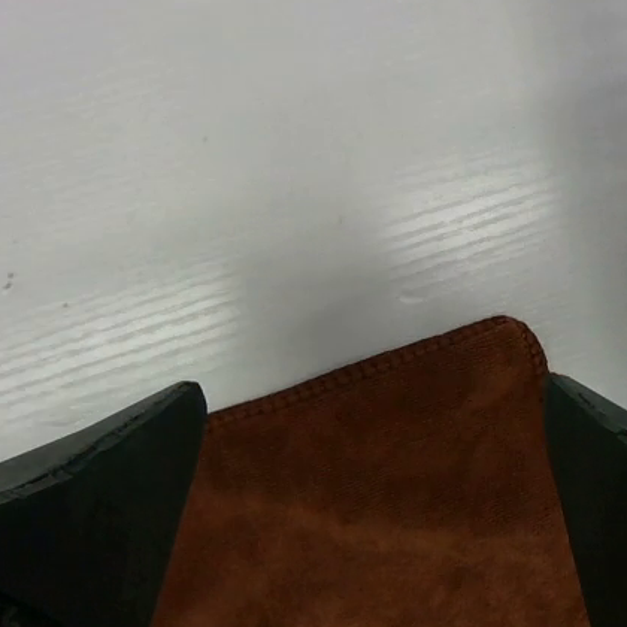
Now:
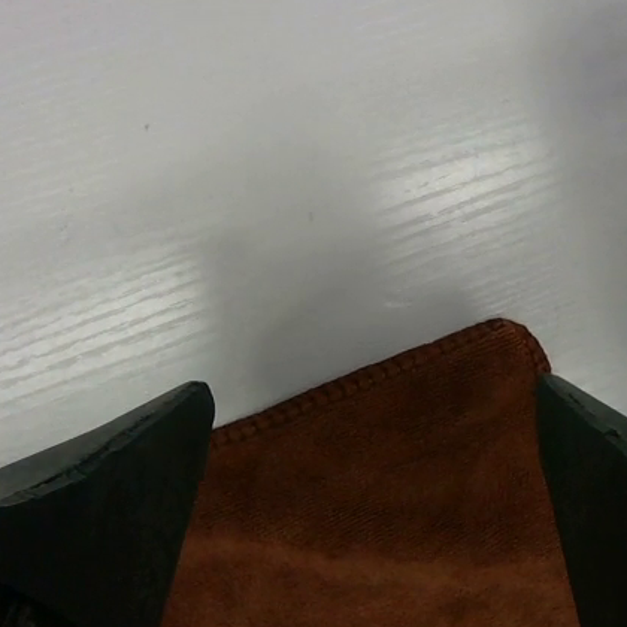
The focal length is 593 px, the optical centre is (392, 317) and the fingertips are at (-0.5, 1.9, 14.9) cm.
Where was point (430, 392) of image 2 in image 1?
[439, 378]
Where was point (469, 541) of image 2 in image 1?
[469, 512]
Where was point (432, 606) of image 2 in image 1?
[433, 574]
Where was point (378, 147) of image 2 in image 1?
[398, 164]
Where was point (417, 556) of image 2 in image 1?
[421, 524]
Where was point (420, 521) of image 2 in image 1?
[425, 493]
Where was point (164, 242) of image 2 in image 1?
[213, 238]
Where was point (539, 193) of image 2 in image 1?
[540, 207]
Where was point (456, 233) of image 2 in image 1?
[465, 240]
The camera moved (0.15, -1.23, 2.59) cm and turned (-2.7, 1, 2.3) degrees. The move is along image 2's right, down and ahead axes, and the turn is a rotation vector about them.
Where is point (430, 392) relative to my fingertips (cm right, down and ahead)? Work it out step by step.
Same point in image 1: (439, 378)
Lens distortion: small
Without the rotation = (439, 378) rotated by (2.7, -1, -2.3) degrees = (430, 348)
Shift in y = 348 - 392 = -44 px
Pixels from centre = 348 - 317 = 31 px
Depth = (focal length * move down - pixels from centre * move ahead) / shift = (593 * (-1.23) - 31 * 2.59) / (-44) = (-729.39 - 80.29) / (-44) = -809.68 / (-44) = 18.4 cm
Right of the camera = (x - centre x) * depth / focal length = (430 - 392) * 18.4 / 593 = 1.2 cm
Down from the camera = (y - centre y) * depth / focal length = (392 - 317) * 18.4 / 593 = 2.3 cm
Offset = (right, down, depth) - fingertips = (1.2, 2.3, 18.4) - (-0.5, 1.9, 14.9) = (1.7, 0.4, 3.5) cm
Would the fingertips close on that exact spot? no
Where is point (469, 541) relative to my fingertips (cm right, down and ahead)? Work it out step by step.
Same point in image 1: (469, 512)
Lens distortion: small
Without the rotation = (469, 512) rotated by (2.7, -1, -2.3) degrees = (465, 478)
Shift in y = 478 - 541 = -63 px
Pixels from centre = 478 - 317 = 161 px
Depth = (focal length * move down - pixels from centre * move ahead) / shift = (593 * (-1.23) - 161 * 2.59) / (-63) = (-729.39 - 416.99) / (-63) = -1146.38 / (-63) = 18.2 cm
Right of the camera = (x - centre x) * depth / focal length = (469 - 392) * 18.2 / 593 = 2.4 cm
Down from the camera = (y - centre y) * depth / focal length = (541 - 317) * 18.2 / 593 = 6.9 cm
Offset = (right, down, depth) - fingertips = (2.4, 6.9, 18.2) - (-0.5, 1.9, 14.9) = (2.9, 5.0, 3.3) cm
Would the fingertips close on that exact spot? no
